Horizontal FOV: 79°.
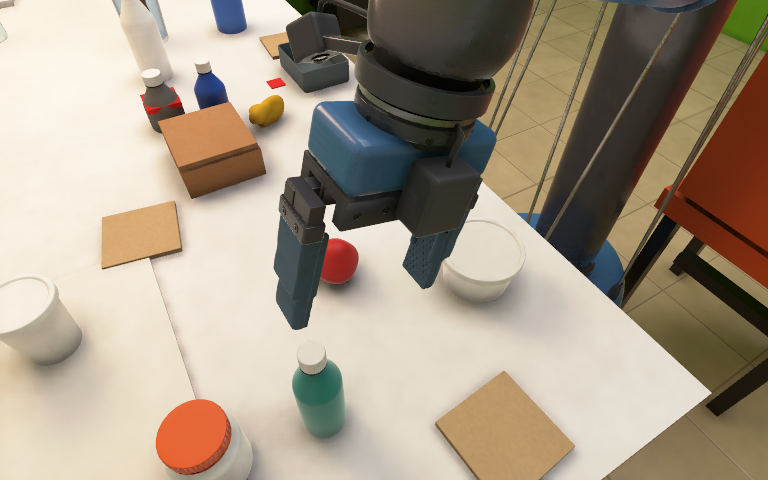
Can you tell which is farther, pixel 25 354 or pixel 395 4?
pixel 25 354

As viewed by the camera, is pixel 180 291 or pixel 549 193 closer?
pixel 180 291

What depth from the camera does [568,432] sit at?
484 millimetres

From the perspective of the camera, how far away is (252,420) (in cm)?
48.8

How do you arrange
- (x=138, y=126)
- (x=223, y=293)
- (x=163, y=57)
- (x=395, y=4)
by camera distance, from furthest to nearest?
(x=163, y=57) > (x=138, y=126) > (x=223, y=293) > (x=395, y=4)

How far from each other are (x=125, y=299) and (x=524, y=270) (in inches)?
20.16

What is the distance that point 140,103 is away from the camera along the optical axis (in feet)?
2.89

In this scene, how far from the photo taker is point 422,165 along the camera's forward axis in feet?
0.74

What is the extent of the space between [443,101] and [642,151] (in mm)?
847

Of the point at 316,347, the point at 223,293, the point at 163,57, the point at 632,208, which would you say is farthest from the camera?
the point at 632,208

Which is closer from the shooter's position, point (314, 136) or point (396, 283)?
point (314, 136)

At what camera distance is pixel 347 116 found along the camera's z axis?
0.744ft

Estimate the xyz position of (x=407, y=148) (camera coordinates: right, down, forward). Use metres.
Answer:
(0.011, -0.044, 0.224)

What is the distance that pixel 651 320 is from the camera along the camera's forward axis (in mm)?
1455

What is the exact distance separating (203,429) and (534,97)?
7.469 feet

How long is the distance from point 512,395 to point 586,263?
766mm

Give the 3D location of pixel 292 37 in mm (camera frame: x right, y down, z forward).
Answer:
(-54, -119, 276)

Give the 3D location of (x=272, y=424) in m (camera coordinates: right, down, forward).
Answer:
(-0.116, 0.192, 0.486)

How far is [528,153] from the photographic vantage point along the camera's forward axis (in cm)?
200.5

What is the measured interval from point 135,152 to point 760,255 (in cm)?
122.5

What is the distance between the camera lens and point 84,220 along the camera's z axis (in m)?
0.68

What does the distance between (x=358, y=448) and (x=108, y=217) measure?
484 mm

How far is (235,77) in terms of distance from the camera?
3.107 feet
